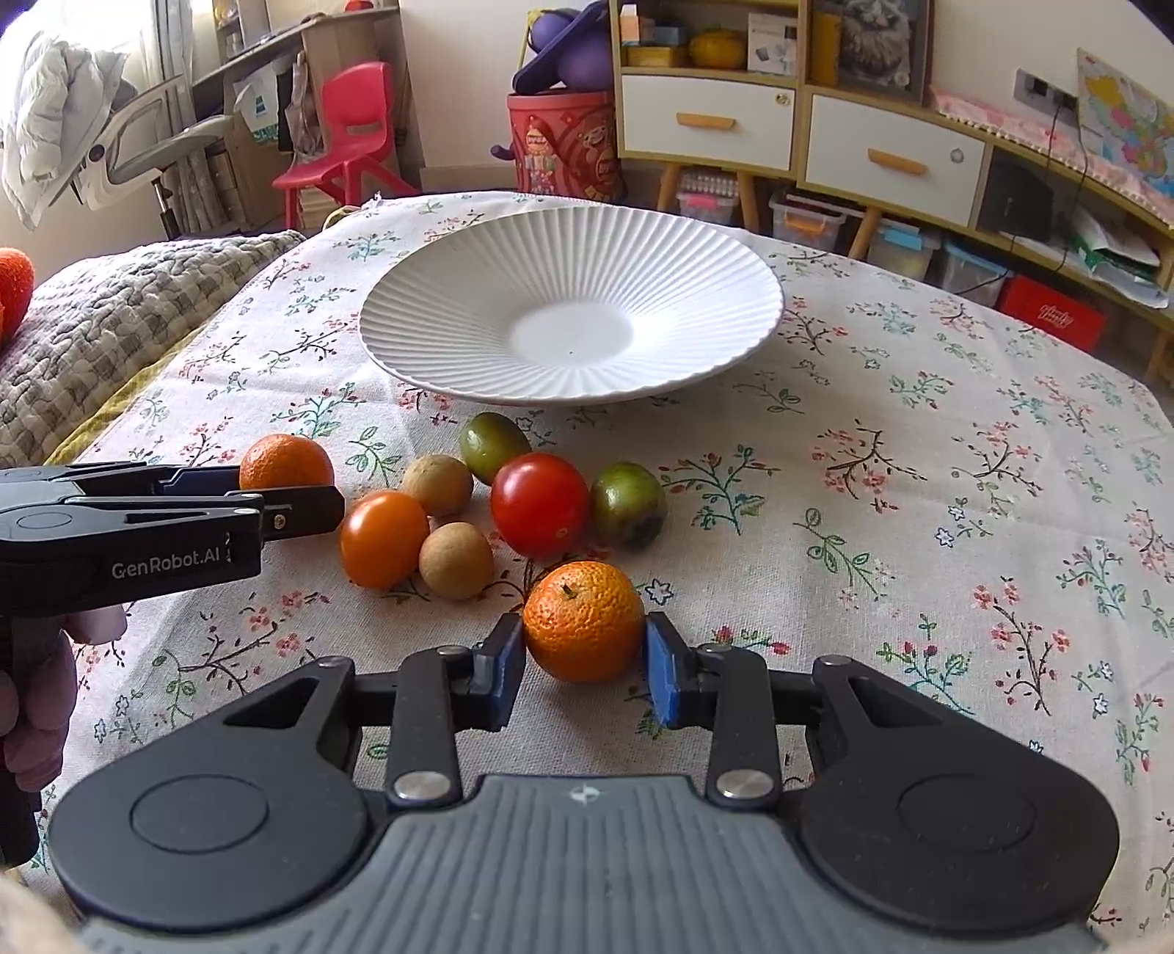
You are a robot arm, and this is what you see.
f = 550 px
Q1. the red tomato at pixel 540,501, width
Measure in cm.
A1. About 3.3 cm.

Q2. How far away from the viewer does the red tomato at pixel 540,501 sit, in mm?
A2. Somewhere near 179 mm.

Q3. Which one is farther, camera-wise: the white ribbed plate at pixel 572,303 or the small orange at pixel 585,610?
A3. I think the white ribbed plate.

